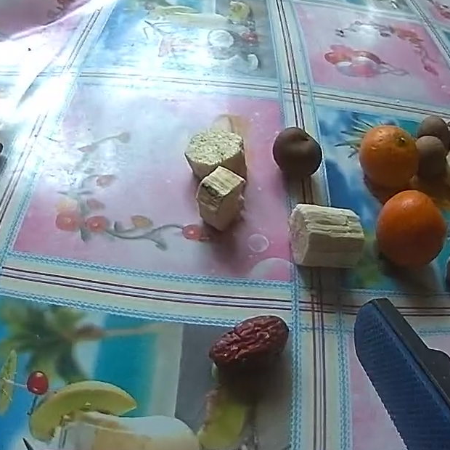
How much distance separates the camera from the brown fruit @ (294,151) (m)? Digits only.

0.21

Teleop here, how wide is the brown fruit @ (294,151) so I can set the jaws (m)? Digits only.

0.03

